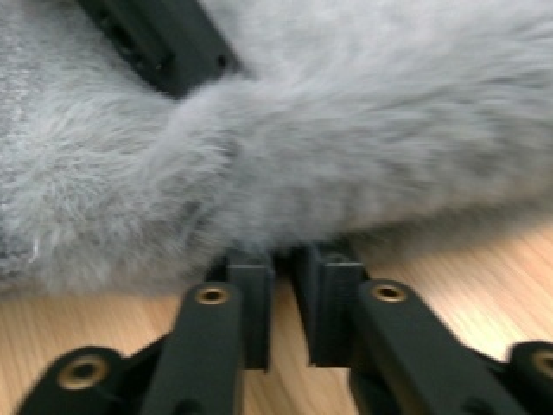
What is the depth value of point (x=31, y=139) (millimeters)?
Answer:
About 88 millimeters from the camera.
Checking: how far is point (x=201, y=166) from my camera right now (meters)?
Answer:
0.081 meters, roughly.
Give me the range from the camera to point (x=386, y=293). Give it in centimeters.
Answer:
Depth: 7.3 centimeters.
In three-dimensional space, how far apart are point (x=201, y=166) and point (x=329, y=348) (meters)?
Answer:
roughly 0.047 meters
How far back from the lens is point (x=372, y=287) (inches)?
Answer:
Roughly 2.9 inches from the viewpoint.
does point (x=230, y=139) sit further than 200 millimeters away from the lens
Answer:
no
